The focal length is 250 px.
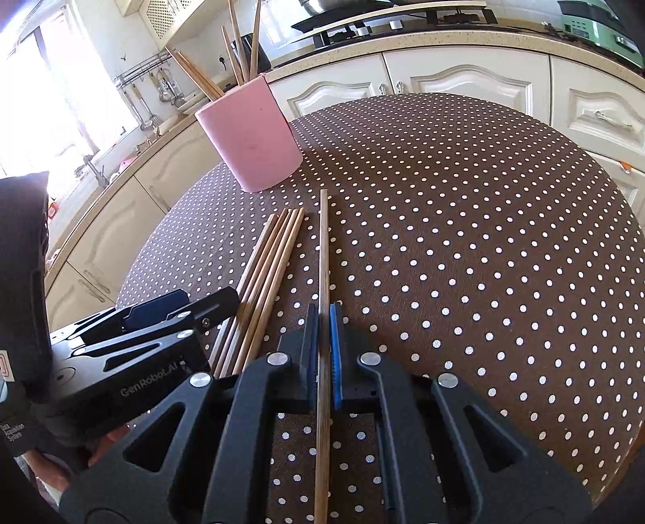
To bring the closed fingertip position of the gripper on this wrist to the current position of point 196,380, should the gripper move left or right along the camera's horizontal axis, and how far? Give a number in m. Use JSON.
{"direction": "left", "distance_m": 0.042}

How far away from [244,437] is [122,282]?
1.054 m

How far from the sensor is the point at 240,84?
9.03 inches

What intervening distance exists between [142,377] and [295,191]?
0.660ft

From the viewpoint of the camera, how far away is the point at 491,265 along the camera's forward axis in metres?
0.115

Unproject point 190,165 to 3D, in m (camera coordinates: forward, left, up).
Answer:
(0.917, 0.575, 0.355)

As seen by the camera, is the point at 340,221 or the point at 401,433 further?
the point at 340,221

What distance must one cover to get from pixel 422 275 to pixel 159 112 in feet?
5.621

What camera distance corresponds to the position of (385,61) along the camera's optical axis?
0.466 m

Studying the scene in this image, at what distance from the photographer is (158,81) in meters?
1.041

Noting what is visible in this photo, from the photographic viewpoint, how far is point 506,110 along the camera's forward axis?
20.8 centimetres

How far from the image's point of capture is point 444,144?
0.200 metres

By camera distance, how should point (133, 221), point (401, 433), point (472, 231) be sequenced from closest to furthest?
point (401, 433) → point (472, 231) → point (133, 221)

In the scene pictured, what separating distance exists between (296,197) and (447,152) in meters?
0.144

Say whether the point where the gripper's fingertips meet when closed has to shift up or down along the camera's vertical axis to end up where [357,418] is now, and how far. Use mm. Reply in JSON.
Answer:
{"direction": "down", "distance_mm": 41}

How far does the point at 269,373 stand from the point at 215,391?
1.9cm

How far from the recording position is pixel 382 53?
0.451 meters

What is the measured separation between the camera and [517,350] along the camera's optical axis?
0.082 metres

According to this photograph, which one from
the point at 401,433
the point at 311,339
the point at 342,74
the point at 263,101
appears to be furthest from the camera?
the point at 342,74

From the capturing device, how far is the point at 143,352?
2.88 inches

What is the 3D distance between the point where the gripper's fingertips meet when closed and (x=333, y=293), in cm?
1.8

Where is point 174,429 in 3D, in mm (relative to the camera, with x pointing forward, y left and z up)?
(47, 43, -52)

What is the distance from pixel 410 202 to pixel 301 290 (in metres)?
0.097

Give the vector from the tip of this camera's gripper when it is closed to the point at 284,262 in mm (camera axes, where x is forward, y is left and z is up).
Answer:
(39, 28, 27)

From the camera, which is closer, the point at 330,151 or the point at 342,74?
the point at 330,151

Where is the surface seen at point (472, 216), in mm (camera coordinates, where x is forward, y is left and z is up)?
(140, -96, 21)

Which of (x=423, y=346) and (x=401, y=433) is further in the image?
(x=423, y=346)
